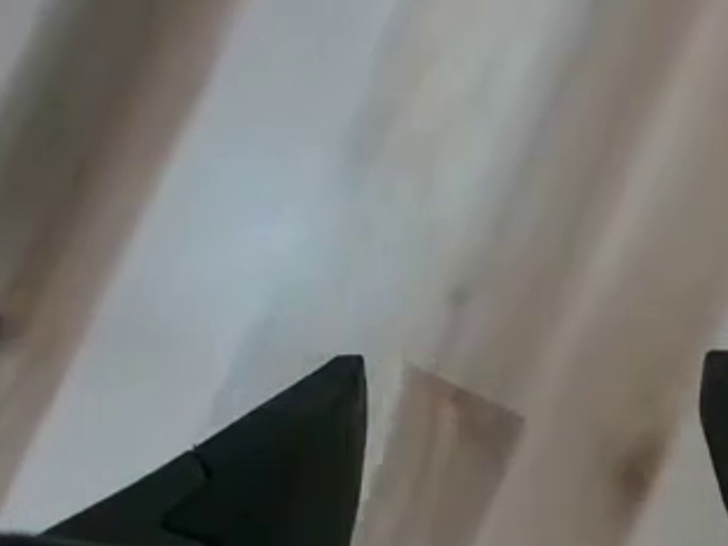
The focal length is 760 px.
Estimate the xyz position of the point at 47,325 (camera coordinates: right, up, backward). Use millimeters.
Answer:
(-92, -15, -238)

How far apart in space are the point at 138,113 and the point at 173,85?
0.044ft

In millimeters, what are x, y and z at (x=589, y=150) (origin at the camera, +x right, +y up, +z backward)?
(70, 38, -228)

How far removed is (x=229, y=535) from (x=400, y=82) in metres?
0.189

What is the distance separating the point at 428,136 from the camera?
0.760ft

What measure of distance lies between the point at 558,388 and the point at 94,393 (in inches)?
5.46

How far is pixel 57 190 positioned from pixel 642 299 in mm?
180

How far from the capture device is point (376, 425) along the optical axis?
230 millimetres

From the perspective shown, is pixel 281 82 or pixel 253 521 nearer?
pixel 253 521

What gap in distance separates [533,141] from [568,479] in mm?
104

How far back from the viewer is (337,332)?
23.2cm

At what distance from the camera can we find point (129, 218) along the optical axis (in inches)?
9.33

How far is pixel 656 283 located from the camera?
22.5 centimetres

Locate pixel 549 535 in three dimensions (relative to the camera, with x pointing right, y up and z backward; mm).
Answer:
(57, -80, -226)

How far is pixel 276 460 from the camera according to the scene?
2.90 inches

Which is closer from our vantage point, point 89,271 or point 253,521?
point 253,521

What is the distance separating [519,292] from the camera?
0.749ft

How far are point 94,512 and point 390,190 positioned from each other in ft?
0.571

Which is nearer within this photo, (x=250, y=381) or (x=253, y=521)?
(x=253, y=521)

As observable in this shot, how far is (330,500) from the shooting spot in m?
0.087

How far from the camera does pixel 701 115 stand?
0.226m
